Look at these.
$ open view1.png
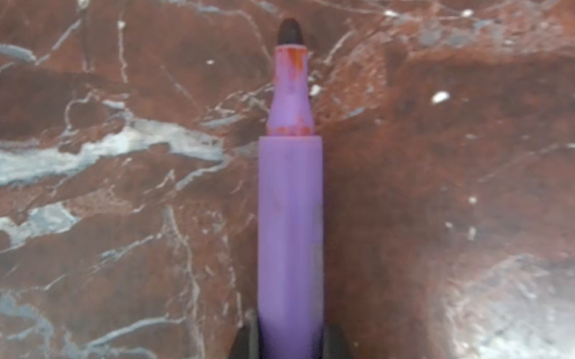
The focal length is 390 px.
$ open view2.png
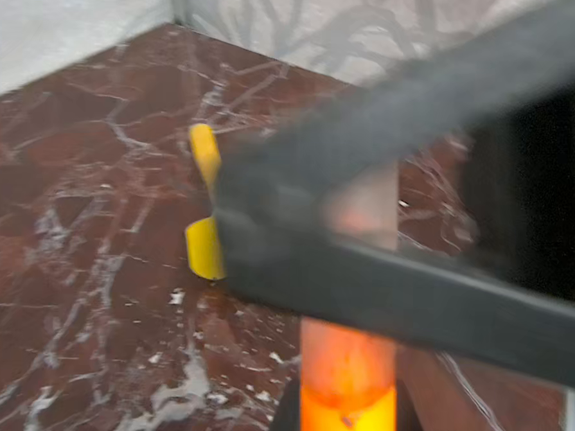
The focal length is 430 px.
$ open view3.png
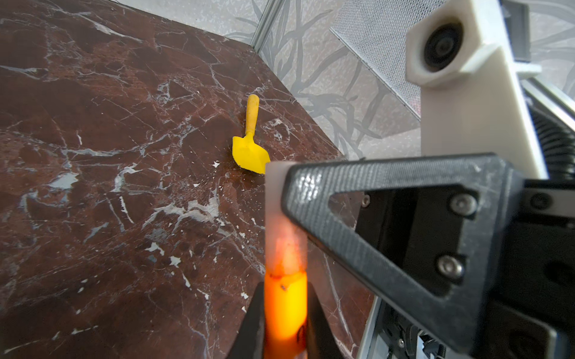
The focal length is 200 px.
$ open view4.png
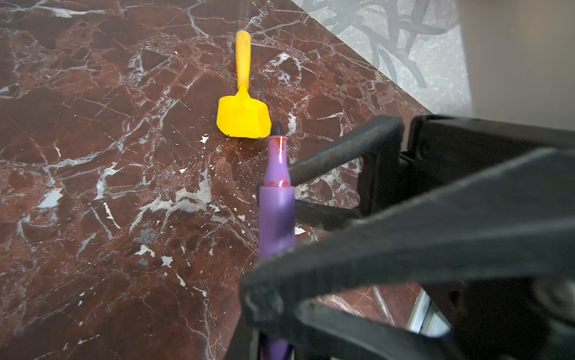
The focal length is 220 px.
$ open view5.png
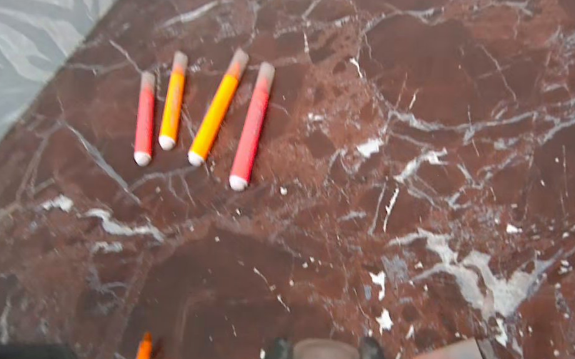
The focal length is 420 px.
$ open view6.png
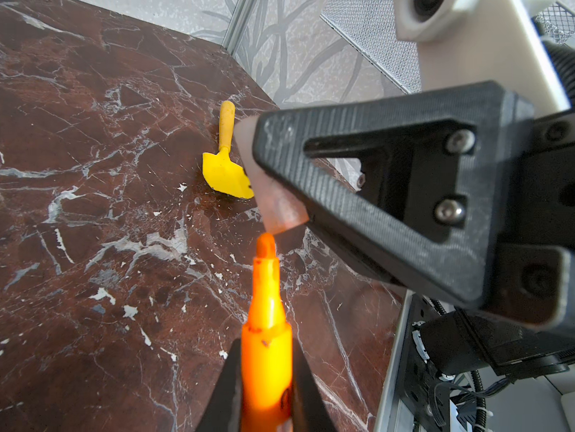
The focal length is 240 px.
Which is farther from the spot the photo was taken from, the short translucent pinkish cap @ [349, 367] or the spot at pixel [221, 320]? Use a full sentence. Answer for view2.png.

Comparing the short translucent pinkish cap @ [349, 367] with the spot at pixel [221, 320], the object at greater depth is the spot at pixel [221, 320].

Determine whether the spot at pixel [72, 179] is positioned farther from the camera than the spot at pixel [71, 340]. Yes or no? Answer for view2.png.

yes

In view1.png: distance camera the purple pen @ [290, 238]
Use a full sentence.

Measured from the camera, the purple pen @ [290, 238] is 3.3 inches away.

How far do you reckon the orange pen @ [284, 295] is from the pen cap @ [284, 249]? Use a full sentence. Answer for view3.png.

The actual distance between the orange pen @ [284, 295] and the pen cap @ [284, 249] is close to 0.5 inches.

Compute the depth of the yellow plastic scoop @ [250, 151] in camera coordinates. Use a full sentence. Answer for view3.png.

The distance from the camera to the yellow plastic scoop @ [250, 151] comes out to 14.2 inches.

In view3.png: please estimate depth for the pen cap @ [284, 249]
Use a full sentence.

The depth of the pen cap @ [284, 249] is 2.6 inches.

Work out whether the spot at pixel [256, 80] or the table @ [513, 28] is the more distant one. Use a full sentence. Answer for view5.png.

Of the spot at pixel [256, 80] and the table @ [513, 28], the more remote from the camera is the spot at pixel [256, 80].

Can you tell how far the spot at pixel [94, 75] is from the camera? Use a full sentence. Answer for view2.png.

The spot at pixel [94, 75] sits 25.4 inches from the camera.

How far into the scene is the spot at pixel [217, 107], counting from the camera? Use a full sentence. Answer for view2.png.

The spot at pixel [217, 107] has a depth from the camera of 23.5 inches.

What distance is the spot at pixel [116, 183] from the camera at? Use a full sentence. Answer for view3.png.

The depth of the spot at pixel [116, 183] is 8.5 inches.

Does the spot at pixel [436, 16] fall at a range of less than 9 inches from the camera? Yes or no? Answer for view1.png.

yes

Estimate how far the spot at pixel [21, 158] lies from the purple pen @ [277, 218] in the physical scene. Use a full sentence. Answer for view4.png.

As the crow flies, the purple pen @ [277, 218] to the spot at pixel [21, 158] is 11.5 inches.

